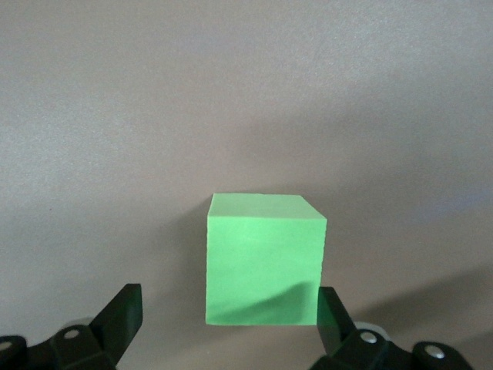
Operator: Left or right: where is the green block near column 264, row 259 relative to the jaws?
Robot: Right
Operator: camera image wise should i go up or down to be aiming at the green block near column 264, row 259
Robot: Up
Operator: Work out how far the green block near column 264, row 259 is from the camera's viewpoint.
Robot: 5.8 inches
